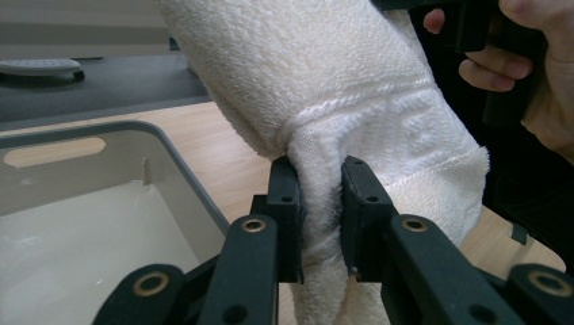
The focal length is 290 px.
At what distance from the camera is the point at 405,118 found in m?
0.122

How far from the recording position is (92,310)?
0.829 ft

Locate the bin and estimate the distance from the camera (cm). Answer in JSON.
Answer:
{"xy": [163, 152], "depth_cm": 32.8}

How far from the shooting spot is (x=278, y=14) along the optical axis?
92 millimetres

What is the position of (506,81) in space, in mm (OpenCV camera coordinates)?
(143, -53, 189)

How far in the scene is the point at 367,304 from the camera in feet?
0.313

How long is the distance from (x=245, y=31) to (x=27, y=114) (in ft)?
5.514

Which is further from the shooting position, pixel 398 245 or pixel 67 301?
pixel 67 301

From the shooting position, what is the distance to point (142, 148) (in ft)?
1.142

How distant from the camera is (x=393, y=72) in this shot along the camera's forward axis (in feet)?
0.380

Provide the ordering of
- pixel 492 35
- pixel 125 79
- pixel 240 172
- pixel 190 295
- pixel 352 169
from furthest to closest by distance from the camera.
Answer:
1. pixel 125 79
2. pixel 240 172
3. pixel 492 35
4. pixel 352 169
5. pixel 190 295

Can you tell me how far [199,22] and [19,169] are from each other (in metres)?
0.305

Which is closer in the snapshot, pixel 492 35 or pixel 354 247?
pixel 354 247

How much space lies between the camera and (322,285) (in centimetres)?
9.1

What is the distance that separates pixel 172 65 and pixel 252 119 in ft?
7.188

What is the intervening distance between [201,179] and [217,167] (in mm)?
36

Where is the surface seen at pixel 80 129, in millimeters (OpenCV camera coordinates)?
(-219, -35, 309)

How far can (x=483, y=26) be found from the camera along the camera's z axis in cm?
17.8
